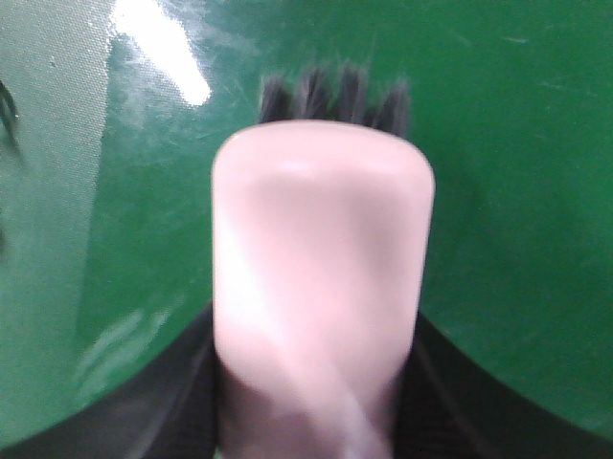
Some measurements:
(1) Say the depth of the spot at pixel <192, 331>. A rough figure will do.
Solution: approx. 10cm
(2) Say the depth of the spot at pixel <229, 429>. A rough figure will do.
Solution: approx. 10cm
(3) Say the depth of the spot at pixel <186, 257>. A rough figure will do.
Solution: approx. 23cm
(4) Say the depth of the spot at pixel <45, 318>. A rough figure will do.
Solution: approx. 25cm
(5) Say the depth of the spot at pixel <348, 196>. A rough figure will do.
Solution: approx. 9cm
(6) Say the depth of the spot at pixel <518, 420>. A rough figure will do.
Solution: approx. 7cm
